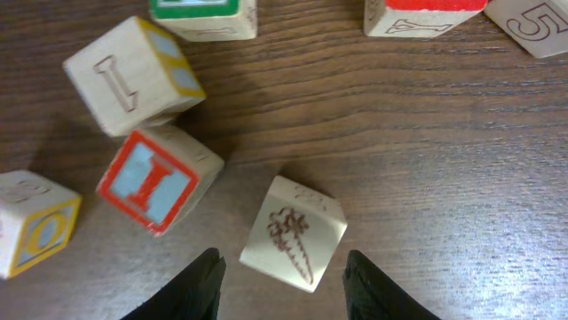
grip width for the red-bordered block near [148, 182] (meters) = 0.030
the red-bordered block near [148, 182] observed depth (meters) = 0.102
